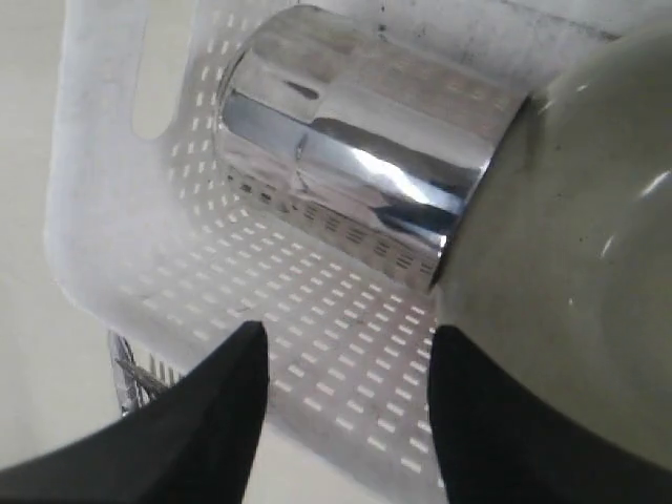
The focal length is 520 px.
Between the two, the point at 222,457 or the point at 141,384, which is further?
the point at 141,384

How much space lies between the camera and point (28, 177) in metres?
0.28

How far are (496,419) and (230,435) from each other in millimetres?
43

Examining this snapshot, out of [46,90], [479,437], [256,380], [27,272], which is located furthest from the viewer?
[27,272]

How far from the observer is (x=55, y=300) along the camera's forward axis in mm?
305

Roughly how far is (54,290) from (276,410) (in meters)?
0.23

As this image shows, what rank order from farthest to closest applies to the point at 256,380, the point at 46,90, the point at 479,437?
1. the point at 46,90
2. the point at 256,380
3. the point at 479,437

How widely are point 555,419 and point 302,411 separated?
0.07 metres

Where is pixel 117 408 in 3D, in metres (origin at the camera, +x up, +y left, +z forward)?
(-0.106, 0.130, 0.311)

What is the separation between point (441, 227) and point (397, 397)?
0.165 ft

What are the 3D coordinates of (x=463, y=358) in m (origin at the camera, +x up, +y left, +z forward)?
(-0.024, -0.024, 0.099)

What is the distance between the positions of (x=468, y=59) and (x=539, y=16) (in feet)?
0.08

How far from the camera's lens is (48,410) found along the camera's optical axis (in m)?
0.34

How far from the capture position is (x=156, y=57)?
227mm

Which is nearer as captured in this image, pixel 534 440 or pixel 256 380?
pixel 534 440

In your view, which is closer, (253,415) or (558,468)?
(558,468)

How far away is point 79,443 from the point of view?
0.220 ft

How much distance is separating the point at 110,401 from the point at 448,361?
0.27 metres

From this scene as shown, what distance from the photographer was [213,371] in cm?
9.0

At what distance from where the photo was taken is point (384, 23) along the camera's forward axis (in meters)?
0.18

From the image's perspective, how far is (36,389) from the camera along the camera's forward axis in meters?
0.34

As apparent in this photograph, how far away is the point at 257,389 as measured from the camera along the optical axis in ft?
0.35

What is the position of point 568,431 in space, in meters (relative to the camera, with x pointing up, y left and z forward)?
(-0.029, -0.033, 0.075)
